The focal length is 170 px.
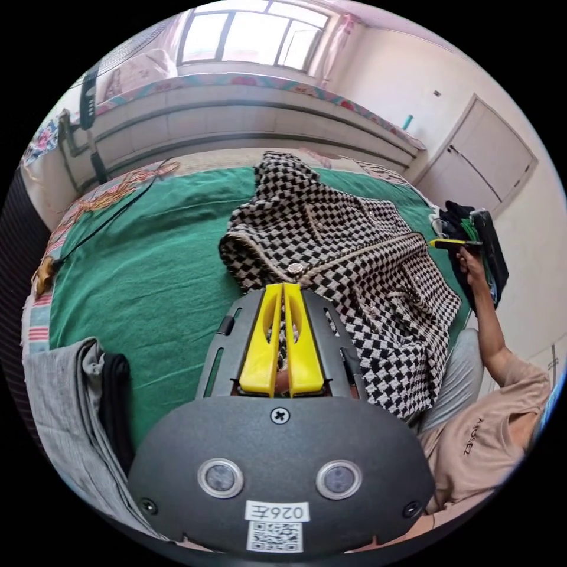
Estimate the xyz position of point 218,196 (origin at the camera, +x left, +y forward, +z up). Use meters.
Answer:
(0.177, 0.382, 0.239)

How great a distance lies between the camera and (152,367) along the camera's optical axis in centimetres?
21.0

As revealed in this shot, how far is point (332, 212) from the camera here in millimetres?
419

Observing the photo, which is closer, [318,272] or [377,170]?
[318,272]

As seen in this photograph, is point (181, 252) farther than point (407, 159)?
No

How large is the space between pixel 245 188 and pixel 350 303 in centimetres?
40.9

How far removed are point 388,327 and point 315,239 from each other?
10.33 inches

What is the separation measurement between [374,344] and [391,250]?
0.27 m

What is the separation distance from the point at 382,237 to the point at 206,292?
1.602 feet

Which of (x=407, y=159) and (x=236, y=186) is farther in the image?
(x=407, y=159)

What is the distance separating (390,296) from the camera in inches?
13.94

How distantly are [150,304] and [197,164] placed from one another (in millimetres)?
534

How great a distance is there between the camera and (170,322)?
0.813ft

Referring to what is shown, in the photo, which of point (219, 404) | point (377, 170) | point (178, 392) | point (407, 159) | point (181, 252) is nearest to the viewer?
point (219, 404)

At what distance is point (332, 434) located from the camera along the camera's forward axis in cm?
4.0

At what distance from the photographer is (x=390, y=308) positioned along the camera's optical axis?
0.35 m

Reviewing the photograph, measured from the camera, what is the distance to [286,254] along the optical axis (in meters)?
0.34

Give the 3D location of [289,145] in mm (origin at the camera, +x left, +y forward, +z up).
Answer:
(-30, 1081, 1174)

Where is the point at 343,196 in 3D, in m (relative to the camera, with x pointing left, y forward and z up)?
(-0.178, 0.449, 0.278)

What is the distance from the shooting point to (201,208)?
0.36m

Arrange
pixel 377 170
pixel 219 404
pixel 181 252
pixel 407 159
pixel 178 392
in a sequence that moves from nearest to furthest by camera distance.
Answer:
pixel 219 404, pixel 178 392, pixel 181 252, pixel 377 170, pixel 407 159

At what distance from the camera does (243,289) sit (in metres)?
0.29

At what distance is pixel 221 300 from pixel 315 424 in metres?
0.27
